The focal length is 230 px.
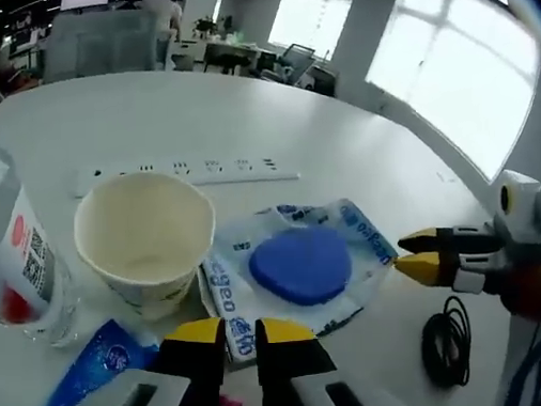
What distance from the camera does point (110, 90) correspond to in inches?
15.64

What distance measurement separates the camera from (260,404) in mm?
112

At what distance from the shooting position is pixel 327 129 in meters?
0.452

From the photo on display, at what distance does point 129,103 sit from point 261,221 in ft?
1.218

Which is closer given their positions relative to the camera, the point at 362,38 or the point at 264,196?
the point at 264,196

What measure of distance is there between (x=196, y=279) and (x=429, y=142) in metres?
2.060

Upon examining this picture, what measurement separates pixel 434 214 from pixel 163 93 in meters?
0.609

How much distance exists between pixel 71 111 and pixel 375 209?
1.964 feet

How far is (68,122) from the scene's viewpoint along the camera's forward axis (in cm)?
27.7

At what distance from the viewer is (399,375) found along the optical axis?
0.140 m

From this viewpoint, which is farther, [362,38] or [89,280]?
[362,38]

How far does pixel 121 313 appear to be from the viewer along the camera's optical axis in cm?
12.9

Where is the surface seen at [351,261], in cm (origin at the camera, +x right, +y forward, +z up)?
(8.1, 20.9, -5.7)

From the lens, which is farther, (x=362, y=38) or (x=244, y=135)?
(x=362, y=38)

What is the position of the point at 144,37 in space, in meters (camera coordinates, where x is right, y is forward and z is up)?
(-0.487, 0.627, 0.680)

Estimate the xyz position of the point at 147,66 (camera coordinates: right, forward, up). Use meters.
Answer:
(-0.500, 0.716, 0.580)

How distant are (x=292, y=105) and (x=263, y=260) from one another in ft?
1.418

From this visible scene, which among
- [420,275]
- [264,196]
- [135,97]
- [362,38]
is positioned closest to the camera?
[420,275]

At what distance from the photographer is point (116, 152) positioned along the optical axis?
249 millimetres

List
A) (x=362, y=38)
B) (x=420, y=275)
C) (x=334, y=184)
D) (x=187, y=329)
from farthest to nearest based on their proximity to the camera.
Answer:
(x=362, y=38)
(x=334, y=184)
(x=420, y=275)
(x=187, y=329)

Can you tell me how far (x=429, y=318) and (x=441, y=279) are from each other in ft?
0.281

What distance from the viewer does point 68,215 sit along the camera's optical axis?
0.167 metres

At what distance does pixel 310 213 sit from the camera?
25.3 cm
